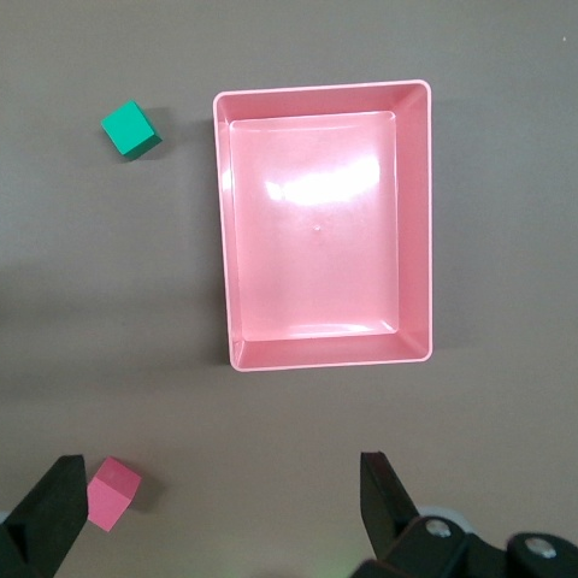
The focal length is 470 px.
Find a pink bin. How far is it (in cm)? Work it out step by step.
Pixel: (414, 222)
Edge pixels: (321, 88), (337, 365)
Size in pixels = sqrt((337 - 321)^2 + (365 - 88)^2) = 277 px
Physical size: about 32.7 cm
Depth = focal length * physical size / size in pixels = 470 * 32.7 / 277 = 55.5 cm
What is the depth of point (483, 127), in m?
0.60
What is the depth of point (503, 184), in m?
0.61
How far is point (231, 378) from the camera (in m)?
0.66
